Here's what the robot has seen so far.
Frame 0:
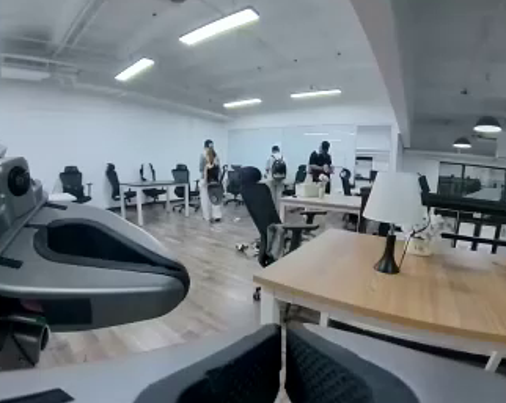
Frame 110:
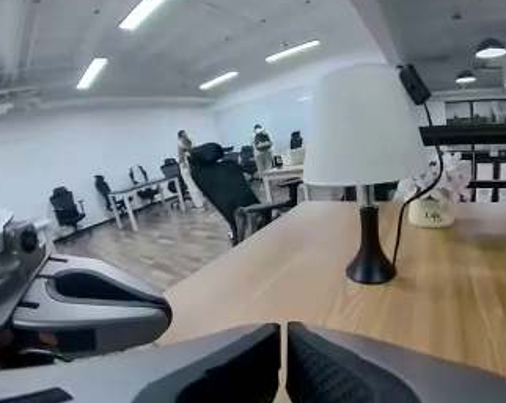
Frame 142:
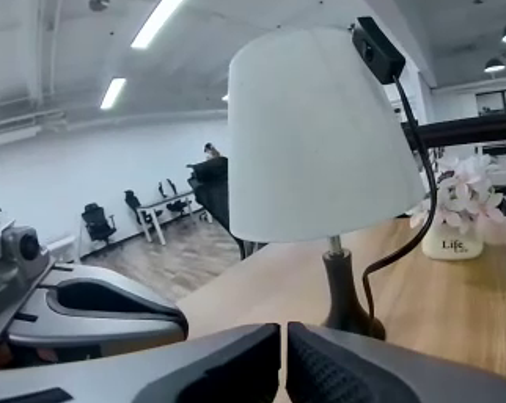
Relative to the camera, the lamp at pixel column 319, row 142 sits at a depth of 0.6 feet.
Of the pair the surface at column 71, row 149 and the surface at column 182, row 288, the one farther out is the surface at column 71, row 149.
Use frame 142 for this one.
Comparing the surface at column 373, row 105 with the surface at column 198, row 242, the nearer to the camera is the surface at column 373, row 105.
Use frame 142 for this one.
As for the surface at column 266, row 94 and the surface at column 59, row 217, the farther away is the surface at column 59, row 217.
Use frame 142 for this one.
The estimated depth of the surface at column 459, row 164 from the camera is 1.2 feet.
